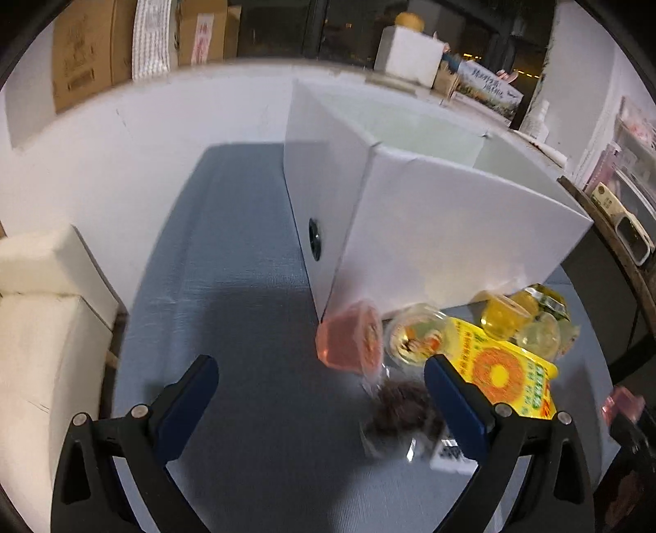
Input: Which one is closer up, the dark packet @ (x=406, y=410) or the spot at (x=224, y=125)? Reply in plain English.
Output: It's the dark packet @ (x=406, y=410).
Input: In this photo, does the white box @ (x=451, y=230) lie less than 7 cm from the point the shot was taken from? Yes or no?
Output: No
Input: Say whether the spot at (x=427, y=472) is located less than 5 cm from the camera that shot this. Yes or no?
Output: No
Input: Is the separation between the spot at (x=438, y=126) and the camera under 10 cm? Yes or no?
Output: No
